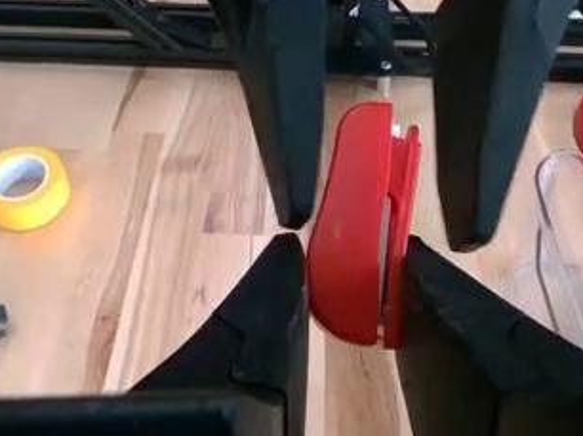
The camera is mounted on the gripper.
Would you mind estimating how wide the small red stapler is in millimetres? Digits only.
15

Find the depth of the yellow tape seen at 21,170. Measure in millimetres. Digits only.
462

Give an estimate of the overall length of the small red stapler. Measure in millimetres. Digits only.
40

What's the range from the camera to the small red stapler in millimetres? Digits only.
96

